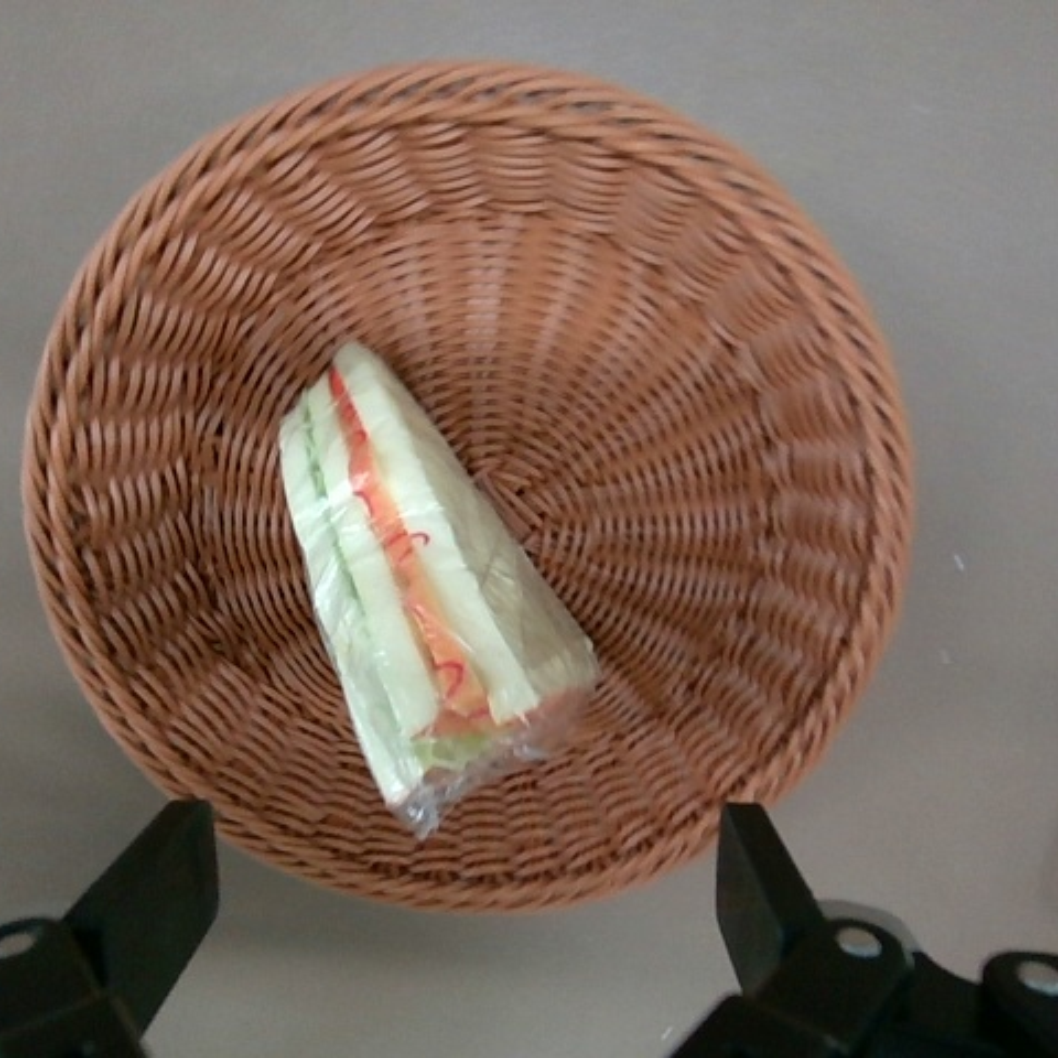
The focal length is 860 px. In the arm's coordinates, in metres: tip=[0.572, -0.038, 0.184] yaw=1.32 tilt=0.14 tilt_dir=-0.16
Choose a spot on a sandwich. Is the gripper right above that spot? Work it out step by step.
Sandwich: pixel (415, 598)
Spot straight below the gripper: (485, 671)
Offset right in the picture ≈ -0.020 m
Offset up in the picture ≈ 0.012 m
Picture right, in the arm's axes = (cos(yaw), sin(yaw)) = (cos(1.32), sin(1.32)) = (0.248, 0.969)
Picture up, in the arm's axes = (-sin(yaw), cos(yaw)) = (-0.969, 0.248)
Move = offset right · picture right + offset up · picture up = -0.020 · (0.248, 0.969) + 0.012 · (-0.969, 0.248) = (-0.017, -0.016) m
Goal = tip + move = (0.572, -0.038) + (-0.017, -0.016) = (0.555, -0.054) m
Length of the move = √((-0.017)² + (-0.016)²) = 0.023 m
Lined up (within 0.02 m)? 0.023 ≥ 0.02, so no
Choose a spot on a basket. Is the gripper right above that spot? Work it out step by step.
Basket: pixel (708, 333)
Spot straight below the gripper: (485, 671)
Offset right in the picture ≈ 0.077 m
Offset up in the picture ≈ 0.078 m
Picture right, in the arm's axes = (cos(yaw), sin(yaw)) = (cos(1.32), sin(1.32)) = (0.248, 0.969)
Picture up, in the arm's axes = (-sin(yaw), cos(yaw)) = (-0.969, 0.248)
Move = offset right · picture right + offset up · picture up = 0.077 · (0.248, 0.969) + 0.078 · (-0.969, 0.248) = (-0.056, 0.094) m
Goal = tip + move = (0.572, -0.038) + (-0.056, 0.094) = (0.516, 0.056) m
Length of the move = √((-0.056)² + 0.094²) = 0.109 m
Lined up (within 0.02 m)? 0.109 ≥ 0.02, so no
